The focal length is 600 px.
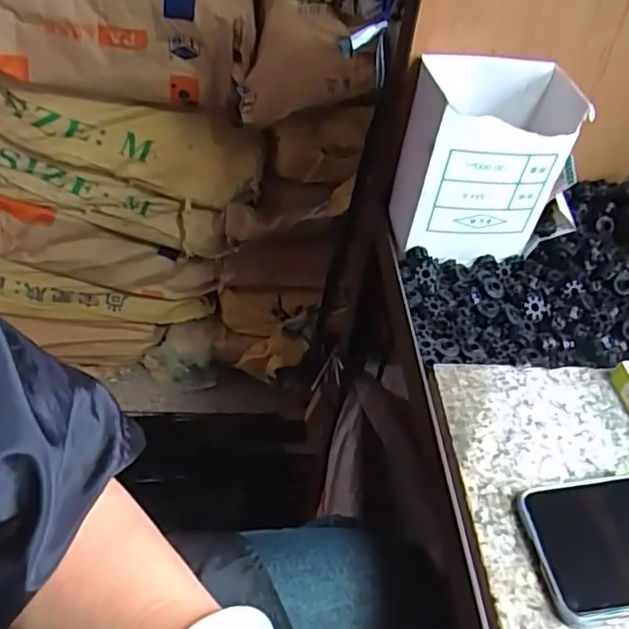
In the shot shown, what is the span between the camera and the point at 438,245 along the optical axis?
1.785ft

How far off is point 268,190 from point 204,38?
11.42 inches

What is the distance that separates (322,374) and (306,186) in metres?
0.39

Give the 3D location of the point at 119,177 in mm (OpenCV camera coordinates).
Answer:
(-344, -242, 1050)

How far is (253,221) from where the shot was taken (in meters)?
1.05

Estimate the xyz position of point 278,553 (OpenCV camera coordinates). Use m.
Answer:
(-0.027, 0.178, 0.448)

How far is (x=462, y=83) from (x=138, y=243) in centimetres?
85.4

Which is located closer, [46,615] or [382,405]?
[46,615]

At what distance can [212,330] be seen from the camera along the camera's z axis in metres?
1.36

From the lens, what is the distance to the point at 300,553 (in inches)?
17.78

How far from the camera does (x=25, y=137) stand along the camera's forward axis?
39.94 inches

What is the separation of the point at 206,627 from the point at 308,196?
0.95 meters

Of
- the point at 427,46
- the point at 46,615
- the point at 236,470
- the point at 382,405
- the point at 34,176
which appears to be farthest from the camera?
the point at 236,470

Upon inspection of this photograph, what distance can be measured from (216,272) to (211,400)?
0.30 meters

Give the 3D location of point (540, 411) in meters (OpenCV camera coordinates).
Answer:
(0.156, 0.067, 0.417)

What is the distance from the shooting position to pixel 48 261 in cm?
120.8

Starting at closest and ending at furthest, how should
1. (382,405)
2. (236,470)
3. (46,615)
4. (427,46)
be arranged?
(46,615)
(427,46)
(382,405)
(236,470)

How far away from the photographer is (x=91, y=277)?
49.26 inches

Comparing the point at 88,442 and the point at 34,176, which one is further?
the point at 34,176

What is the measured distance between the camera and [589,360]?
47.0 centimetres

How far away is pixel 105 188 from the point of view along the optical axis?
43.02 inches

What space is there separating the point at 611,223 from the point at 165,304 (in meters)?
0.97
